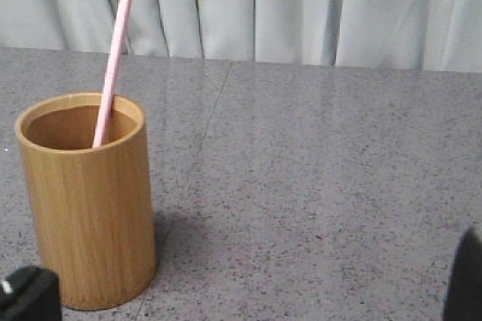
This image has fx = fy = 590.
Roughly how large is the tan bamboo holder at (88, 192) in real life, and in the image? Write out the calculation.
Actual size ~ 14.9 cm
Edge pixels: (74, 94), (116, 305)
Size in pixels = sqrt((116 - 74)**2 + (305 - 94)**2) = 215 px
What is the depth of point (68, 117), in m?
0.417
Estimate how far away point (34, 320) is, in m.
0.103
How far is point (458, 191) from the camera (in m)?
0.544
